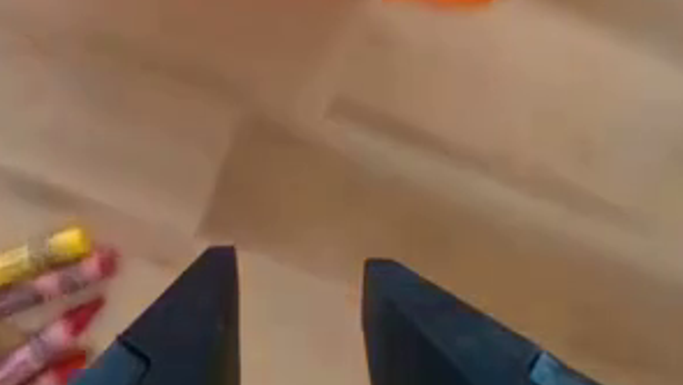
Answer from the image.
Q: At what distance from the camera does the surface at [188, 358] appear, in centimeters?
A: 7.2 cm
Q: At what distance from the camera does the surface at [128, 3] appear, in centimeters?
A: 19.1 cm
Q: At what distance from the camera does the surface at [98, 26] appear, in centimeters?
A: 19.1 cm
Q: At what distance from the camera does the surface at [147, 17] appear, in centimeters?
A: 19.3 cm
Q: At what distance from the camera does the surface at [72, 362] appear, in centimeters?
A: 21.5 cm
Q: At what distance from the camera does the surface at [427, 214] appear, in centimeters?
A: 22.0 cm
